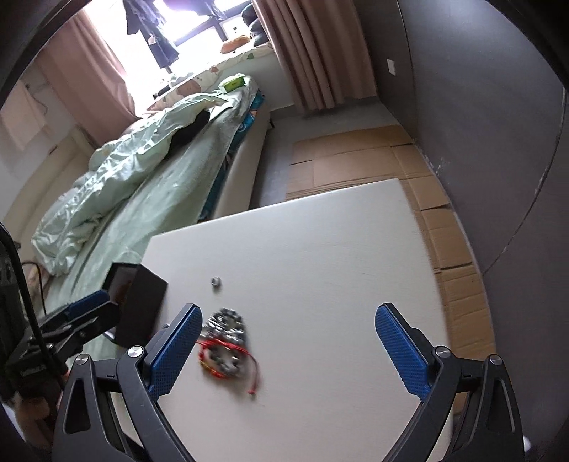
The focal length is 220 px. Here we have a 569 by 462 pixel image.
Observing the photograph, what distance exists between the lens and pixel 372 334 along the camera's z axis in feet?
0.53

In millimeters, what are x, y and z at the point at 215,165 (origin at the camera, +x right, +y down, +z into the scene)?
(-232, -255, 648)

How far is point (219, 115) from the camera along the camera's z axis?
0.75 metres

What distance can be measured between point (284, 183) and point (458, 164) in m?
0.77

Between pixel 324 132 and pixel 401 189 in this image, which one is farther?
pixel 324 132

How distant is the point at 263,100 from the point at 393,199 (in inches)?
53.87

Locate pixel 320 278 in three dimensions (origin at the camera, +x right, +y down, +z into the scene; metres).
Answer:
(0.032, 0.033, 0.211)

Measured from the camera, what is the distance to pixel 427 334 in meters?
0.14

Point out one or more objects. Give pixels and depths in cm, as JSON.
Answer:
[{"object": "box", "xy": [139, 302], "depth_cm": 23.3}]

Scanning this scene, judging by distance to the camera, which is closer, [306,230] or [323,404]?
[323,404]

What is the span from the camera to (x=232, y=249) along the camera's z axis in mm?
278

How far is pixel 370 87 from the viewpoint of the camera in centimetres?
113.2

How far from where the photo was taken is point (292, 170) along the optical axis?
106.3cm

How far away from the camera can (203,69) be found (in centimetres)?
114.6

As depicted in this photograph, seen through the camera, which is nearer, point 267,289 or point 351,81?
point 267,289

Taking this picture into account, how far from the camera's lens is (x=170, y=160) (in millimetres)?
613

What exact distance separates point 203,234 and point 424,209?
0.73 metres

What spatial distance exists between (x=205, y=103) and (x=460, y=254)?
39.95 inches
